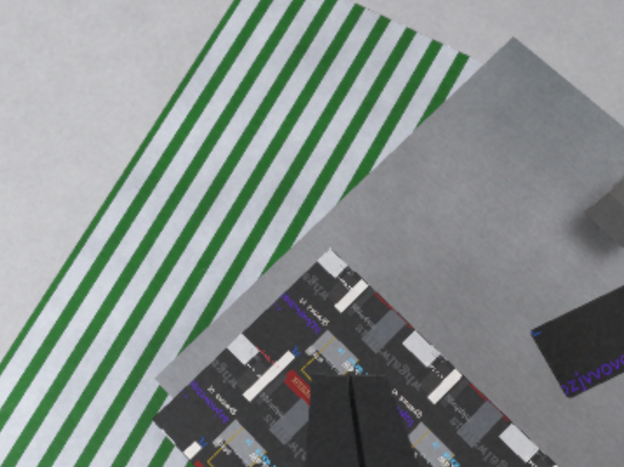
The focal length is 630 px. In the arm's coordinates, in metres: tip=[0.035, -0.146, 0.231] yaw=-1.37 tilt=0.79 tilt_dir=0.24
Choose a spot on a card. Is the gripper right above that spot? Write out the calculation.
Card: at (602, 338)
Where the gripper would land if it went straight down: (309, 431)
Offset right in the picture ≈ 0.208 m
Offset up in the picture ≈ 0.071 m
Picture right, in the arm's axes = (cos(yaw), sin(yaw)) = (cos(-1.37), sin(-1.37)) = (0.199, -0.980)
Picture up, in the arm's axes = (-sin(yaw), cos(yaw)) = (0.980, 0.199)
Move = offset right × picture right + offset up × picture up = 0.208 × (0.199, -0.980) + 0.071 × (0.980, 0.199) = (0.111, -0.190) m
New position = tip + move = (0.035, -0.146) + (0.111, -0.190) = (0.146, -0.336) m
Length of the move = √(0.111² + (-0.190)²) = 0.220 m
Lined up (within 0.02 m)? 0.220 ≥ 0.02, so no
